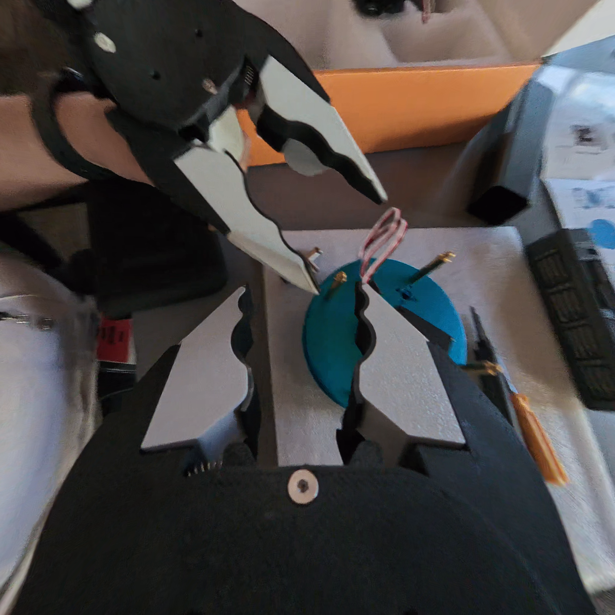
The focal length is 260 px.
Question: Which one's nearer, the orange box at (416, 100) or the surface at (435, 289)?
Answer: The surface at (435, 289), by the look of it.

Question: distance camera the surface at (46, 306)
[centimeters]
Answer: Depth: 23.0 cm.

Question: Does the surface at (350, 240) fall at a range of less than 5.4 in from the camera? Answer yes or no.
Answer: No.

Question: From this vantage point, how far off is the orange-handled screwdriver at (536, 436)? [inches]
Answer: Close to 8.3 in.

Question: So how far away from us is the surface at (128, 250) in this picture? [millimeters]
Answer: I'd say 206 mm.

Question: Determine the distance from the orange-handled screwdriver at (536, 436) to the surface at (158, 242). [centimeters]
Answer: It's about 34.5 cm.

